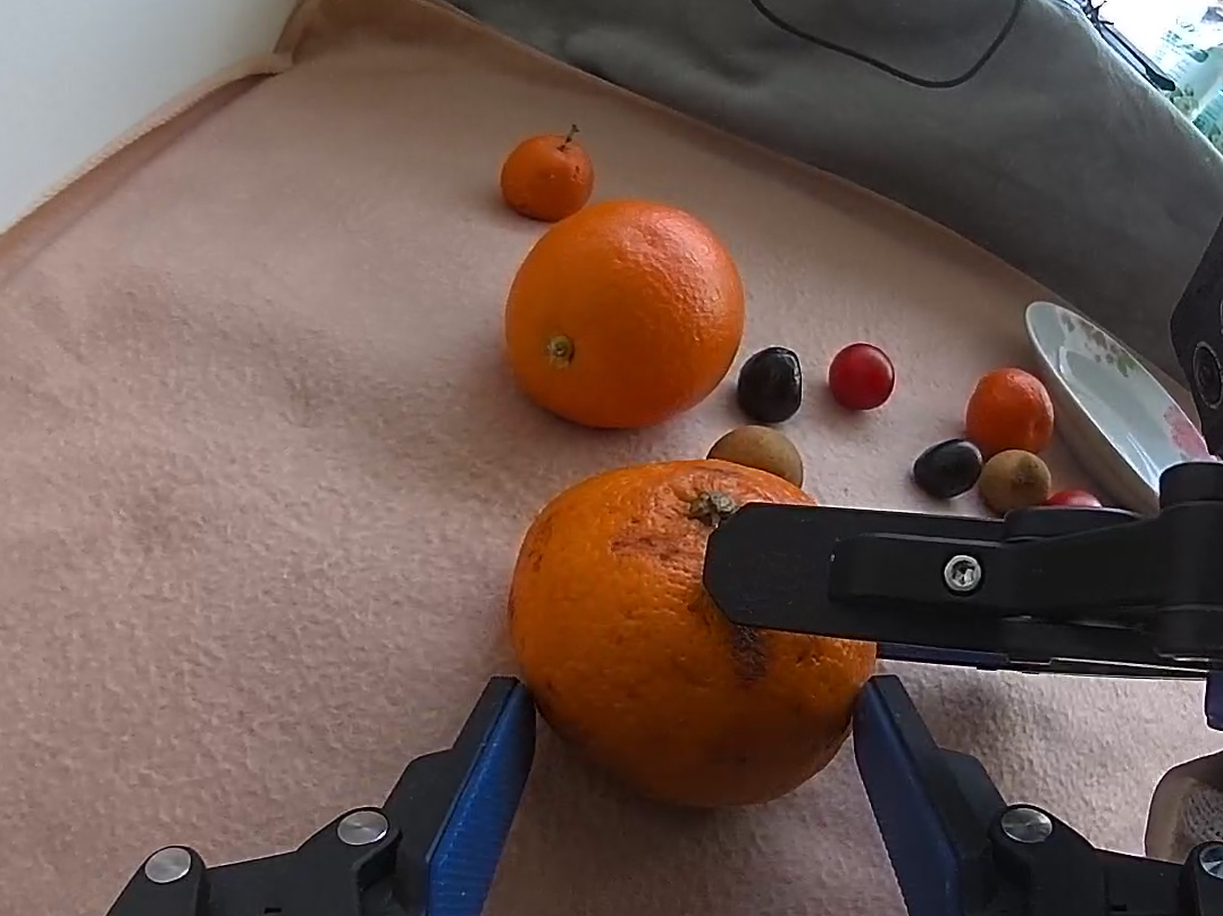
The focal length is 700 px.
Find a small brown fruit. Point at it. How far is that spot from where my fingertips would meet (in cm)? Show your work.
Where the fingertips would meet: pixel (695, 692), depth ≈ 13.1 cm
Small brown fruit: pixel (743, 439), depth ≈ 18.4 cm
Forward = object depth − fingertip depth = 18.4 − 13.1 = 5.3 cm
Right of the fingertips ≈ 1.3 cm
Down from the fingertips ≈ -5.4 cm
Straight-line distance = √(forward² + right² + down²) = √(5.3² + 1.3² + (-5.4)²) = 7.7 cm
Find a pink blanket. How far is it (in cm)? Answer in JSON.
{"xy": [162, 531], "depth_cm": 11.7}
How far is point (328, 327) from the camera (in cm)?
17.3
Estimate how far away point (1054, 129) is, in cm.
33.8
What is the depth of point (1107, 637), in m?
0.080
